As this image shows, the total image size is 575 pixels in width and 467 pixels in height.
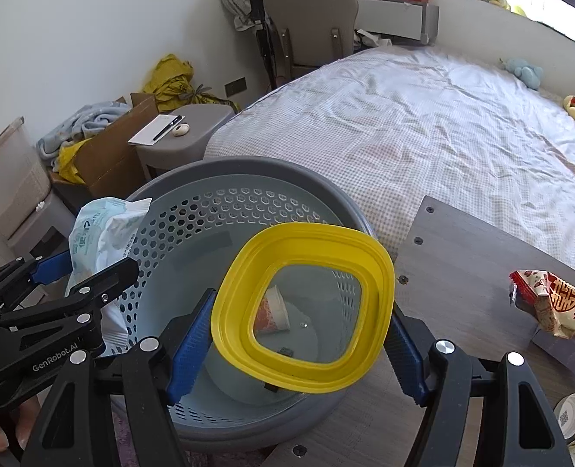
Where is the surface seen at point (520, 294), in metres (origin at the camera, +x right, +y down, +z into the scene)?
(0.164, 0.045, 0.130)

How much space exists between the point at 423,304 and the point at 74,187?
3.979 ft

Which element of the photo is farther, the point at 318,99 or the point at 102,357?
the point at 318,99

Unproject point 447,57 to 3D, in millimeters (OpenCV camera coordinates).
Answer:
(764, -846, 892)

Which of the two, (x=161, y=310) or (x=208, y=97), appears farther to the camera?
(x=208, y=97)

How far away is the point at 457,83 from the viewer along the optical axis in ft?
2.196

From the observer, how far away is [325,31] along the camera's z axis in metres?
0.923

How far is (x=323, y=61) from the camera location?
42.04 inches

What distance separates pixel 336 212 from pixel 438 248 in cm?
9.6

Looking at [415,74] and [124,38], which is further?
[124,38]

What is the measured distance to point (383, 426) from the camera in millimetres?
127

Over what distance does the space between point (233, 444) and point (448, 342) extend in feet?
0.402

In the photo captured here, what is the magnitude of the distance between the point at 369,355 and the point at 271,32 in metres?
1.491

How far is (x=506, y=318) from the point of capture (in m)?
0.150

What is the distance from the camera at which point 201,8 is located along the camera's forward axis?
0.961 m

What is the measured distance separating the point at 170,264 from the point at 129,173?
2.498 ft

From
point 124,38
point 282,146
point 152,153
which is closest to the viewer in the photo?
point 282,146

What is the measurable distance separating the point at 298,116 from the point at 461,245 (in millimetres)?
464

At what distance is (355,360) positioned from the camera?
0.308 feet

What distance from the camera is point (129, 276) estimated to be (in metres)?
0.143

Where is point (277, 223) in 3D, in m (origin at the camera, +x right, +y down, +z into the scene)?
(-0.012, -0.012, 0.310)

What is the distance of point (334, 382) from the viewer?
0.091 metres

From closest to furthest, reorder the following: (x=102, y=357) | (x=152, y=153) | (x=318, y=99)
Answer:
(x=102, y=357)
(x=318, y=99)
(x=152, y=153)
